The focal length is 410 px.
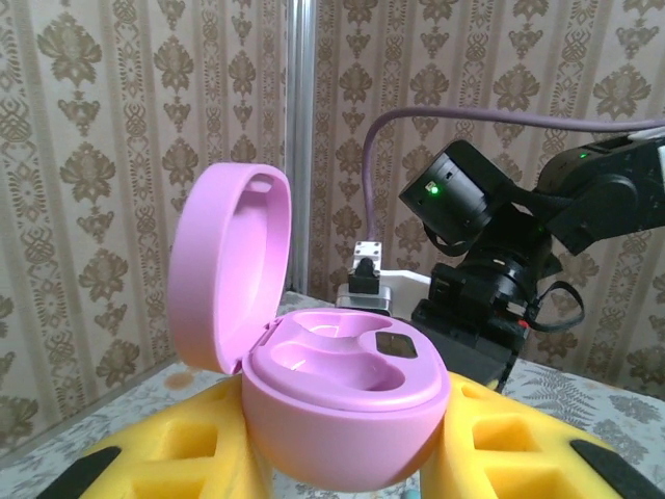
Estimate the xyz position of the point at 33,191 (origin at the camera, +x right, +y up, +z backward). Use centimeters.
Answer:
(-33.4, 6.5, -44.3)

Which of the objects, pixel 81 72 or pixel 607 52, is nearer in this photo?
pixel 81 72

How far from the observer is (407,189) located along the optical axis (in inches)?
12.24

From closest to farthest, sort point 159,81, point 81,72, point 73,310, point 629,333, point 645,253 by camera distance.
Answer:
point 81,72 < point 73,310 < point 159,81 < point 645,253 < point 629,333

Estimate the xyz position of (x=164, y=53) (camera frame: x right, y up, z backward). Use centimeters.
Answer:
(-23.4, 26.8, -54.8)

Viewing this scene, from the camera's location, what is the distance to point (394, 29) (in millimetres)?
698

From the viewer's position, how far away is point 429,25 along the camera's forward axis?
67.0 cm

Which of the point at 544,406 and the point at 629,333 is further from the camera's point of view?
the point at 629,333

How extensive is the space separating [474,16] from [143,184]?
0.566 m

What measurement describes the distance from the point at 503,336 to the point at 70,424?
0.538 metres

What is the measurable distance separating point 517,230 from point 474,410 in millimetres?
270

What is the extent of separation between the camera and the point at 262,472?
0.074m

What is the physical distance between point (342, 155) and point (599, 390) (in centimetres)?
59.2

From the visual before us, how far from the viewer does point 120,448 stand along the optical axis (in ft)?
0.199

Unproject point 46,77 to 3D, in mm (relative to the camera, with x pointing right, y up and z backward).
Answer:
(-313, 186, -433)

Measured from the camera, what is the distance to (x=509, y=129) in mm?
652

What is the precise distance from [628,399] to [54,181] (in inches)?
32.35

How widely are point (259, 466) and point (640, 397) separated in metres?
0.725

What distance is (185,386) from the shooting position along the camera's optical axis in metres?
0.573

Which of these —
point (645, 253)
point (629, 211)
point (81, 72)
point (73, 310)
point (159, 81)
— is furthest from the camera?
point (645, 253)

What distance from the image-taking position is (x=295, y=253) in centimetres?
90.4

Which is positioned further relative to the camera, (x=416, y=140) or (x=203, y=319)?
(x=416, y=140)

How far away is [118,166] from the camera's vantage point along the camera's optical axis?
52.4 cm
